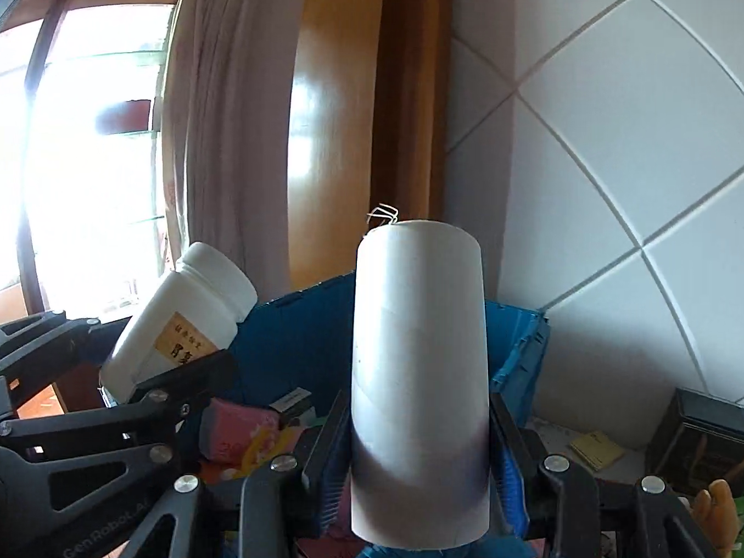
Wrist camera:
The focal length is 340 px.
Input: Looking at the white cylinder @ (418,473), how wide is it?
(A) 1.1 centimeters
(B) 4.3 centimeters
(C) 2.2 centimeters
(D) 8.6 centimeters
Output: (B)
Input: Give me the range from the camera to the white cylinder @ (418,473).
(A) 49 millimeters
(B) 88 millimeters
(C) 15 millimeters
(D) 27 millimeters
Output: (B)
